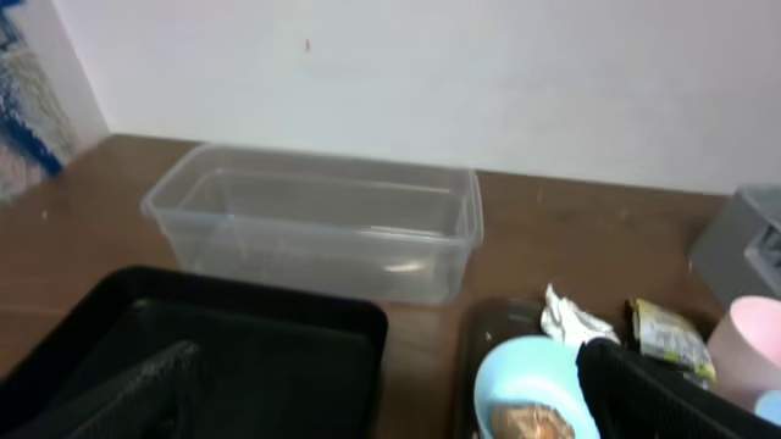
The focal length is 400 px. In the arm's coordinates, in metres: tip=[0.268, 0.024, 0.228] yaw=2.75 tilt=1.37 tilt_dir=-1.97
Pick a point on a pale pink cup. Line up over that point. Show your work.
Pale pink cup: pixel (745, 343)
Where the gripper would land: below the picture
Error right in the picture: about 0.270 m
Error up in the picture: about 0.122 m
Picture right, in the arm's axes = (cos(yaw), sin(yaw)) = (cos(2.75), sin(2.75)) = (-0.924, 0.382)
Picture up, in the arm's axes = (-sin(yaw), cos(yaw)) = (-0.382, -0.924)
Move = error right * picture right + error up * picture up = 0.270 * (-0.924, 0.382) + 0.122 * (-0.382, -0.924) = (-0.296, -0.010) m
Target = tip + move = (0.268, 0.024) + (-0.296, -0.010) = (-0.028, 0.014) m
Length of the move = sqrt((-0.296)^2 + (-0.010)^2) = 0.296 m
Lined up to begin with (within 0.02 m)? 0.296 >= 0.02, so no
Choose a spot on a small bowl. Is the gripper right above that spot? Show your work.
Small bowl: pixel (527, 373)
Where the gripper would land: below the picture
Error right in the picture: about 0.130 m
Error up in the picture: about 0.134 m
Picture right, in the arm's axes = (cos(yaw), sin(yaw)) = (cos(2.75), sin(2.75)) = (-0.924, 0.382)
Picture up, in the arm's axes = (-sin(yaw), cos(yaw)) = (-0.382, -0.924)
Move = error right * picture right + error up * picture up = 0.130 * (-0.924, 0.382) + 0.134 * (-0.382, -0.924) = (-0.171, -0.074) m
Target = tip + move = (0.268, 0.024) + (-0.171, -0.074) = (0.097, -0.050) m
Length of the move = sqrt((-0.171)^2 + (-0.074)^2) = 0.186 m
Lined up (within 0.02 m)? 0.186 >= 0.02, so no
